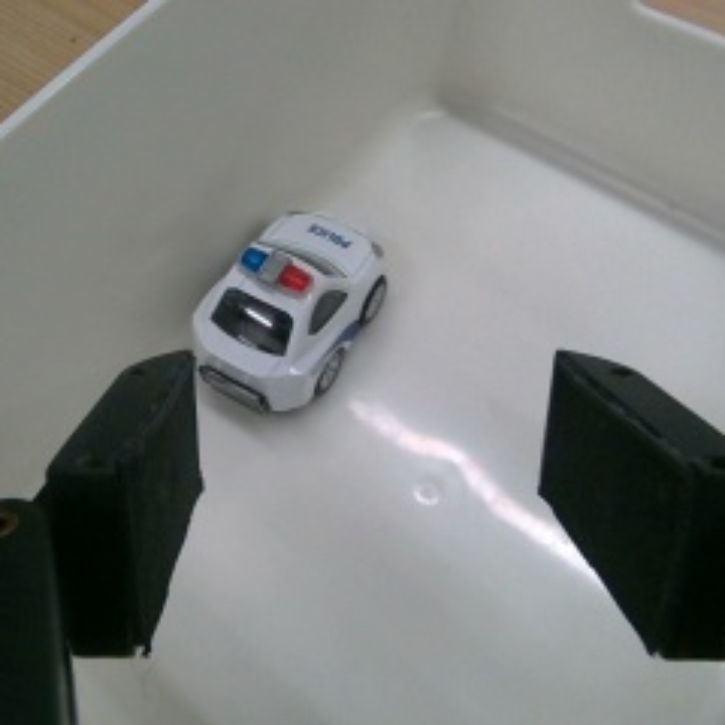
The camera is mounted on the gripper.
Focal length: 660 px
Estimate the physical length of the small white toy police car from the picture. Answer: 6.3 centimetres
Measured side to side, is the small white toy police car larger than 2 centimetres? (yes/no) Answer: yes
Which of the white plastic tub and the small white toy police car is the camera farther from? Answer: the white plastic tub
